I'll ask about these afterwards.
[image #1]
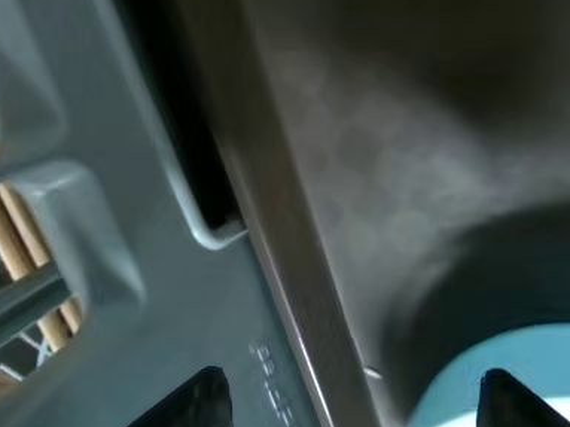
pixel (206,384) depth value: 0.091 m
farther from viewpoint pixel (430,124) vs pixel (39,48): pixel (430,124)
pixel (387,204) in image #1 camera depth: 0.137 m
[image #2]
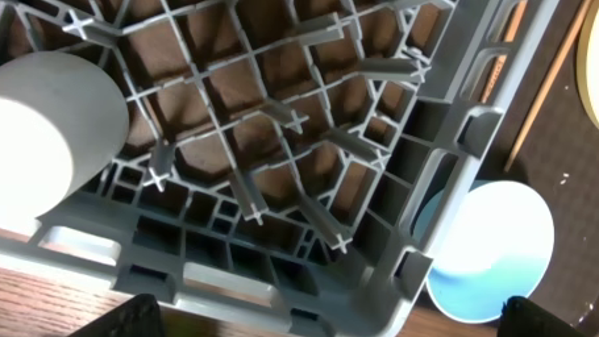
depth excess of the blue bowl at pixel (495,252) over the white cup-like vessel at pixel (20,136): 0.188 m
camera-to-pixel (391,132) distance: 0.325 m
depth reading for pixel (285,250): 0.328 m
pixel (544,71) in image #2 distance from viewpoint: 0.355 m
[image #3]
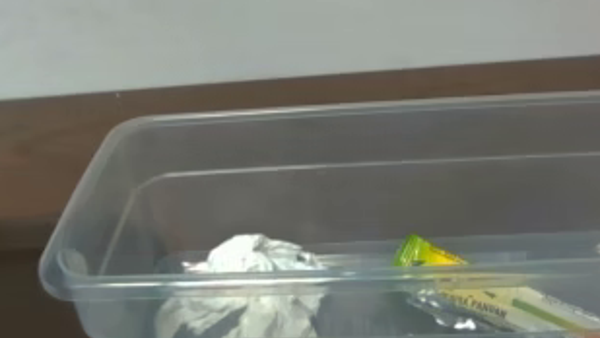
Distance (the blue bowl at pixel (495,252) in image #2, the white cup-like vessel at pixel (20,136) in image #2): 0.356 m
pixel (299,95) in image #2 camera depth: 0.301 m
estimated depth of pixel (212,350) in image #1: 0.127 m
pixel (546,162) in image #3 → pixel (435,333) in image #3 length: 0.148 m
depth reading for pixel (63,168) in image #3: 0.494 m
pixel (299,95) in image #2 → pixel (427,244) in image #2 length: 0.132 m
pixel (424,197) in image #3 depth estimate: 0.345 m
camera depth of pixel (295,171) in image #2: 0.313 m
